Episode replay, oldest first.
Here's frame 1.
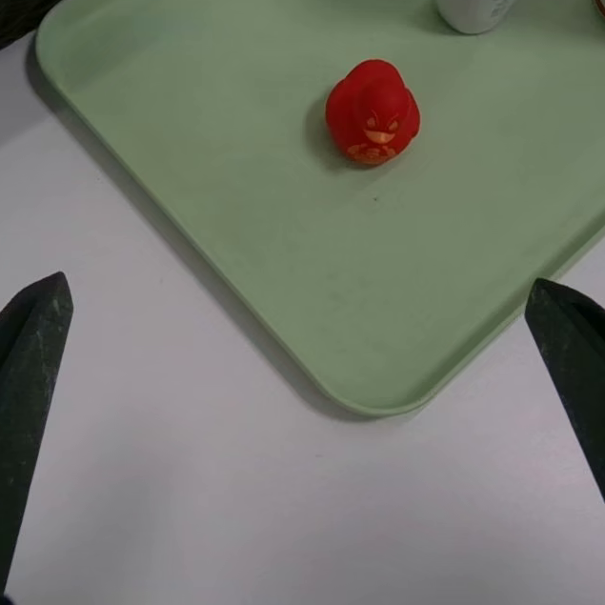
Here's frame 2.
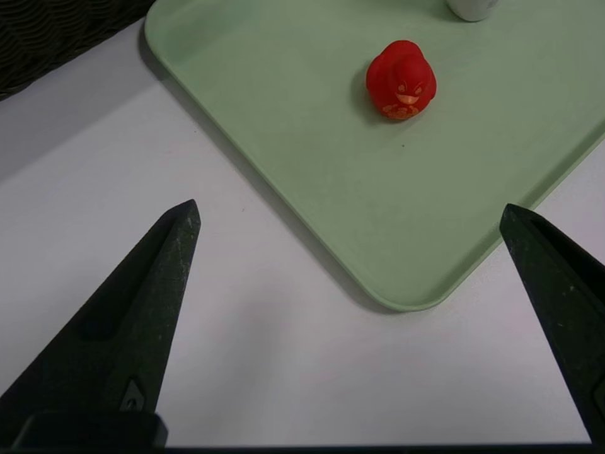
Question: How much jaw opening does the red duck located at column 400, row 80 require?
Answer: Roughly 1.6 inches

